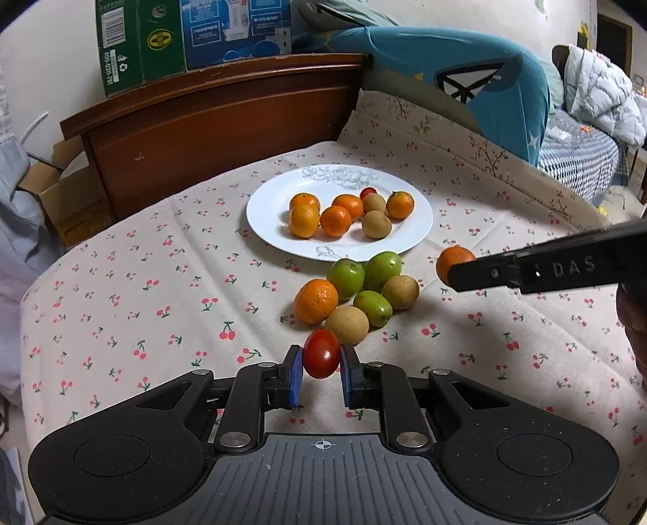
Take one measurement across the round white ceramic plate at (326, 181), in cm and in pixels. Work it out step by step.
Physical span ≈ 20.1 cm
Edges: (247, 208), (432, 217)
Apparent span = √((432 − 247)² + (217 − 208)²) = 185 px
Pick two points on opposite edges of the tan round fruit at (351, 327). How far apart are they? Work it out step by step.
Physical span ≈ 2.7 cm
Edges: (334, 310), (363, 339)
Apparent span = √((363 − 334)² + (339 − 310)²) = 41 px
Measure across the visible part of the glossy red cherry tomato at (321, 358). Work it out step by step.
Physical span ≈ 2.5 cm
Edges: (321, 328), (321, 378)
Apparent span = 378 − 328 = 50 px
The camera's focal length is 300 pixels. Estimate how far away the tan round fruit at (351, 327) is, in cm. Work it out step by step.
Depth = focal length × physical span / apparent span = 300 × 2.7 / 41 = 19.8 cm
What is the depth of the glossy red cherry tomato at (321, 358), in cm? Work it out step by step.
Depth = focal length × physical span / apparent span = 300 × 2.5 / 50 = 15.0 cm
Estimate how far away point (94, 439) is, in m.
0.049
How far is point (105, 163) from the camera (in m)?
0.309
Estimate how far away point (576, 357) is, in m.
0.180
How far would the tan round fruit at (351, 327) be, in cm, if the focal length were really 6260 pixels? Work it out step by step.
Depth = focal length × physical span / apparent span = 6260 × 2.7 / 41 = 412.2 cm
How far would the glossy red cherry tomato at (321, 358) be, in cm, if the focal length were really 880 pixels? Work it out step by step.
Depth = focal length × physical span / apparent span = 880 × 2.5 / 50 = 44.0 cm
